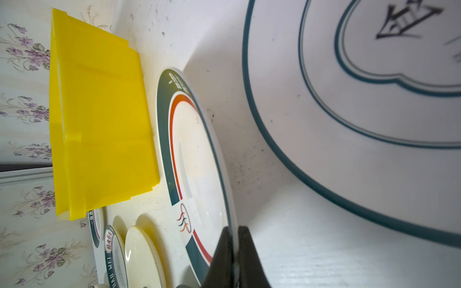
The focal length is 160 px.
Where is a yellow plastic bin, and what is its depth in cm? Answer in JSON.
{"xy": [104, 159], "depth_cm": 19.1}
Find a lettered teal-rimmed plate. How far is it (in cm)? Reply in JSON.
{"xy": [194, 166], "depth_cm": 17.8}
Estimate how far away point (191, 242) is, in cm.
18.2
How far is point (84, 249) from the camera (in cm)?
66.7
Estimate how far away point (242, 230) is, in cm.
8.8
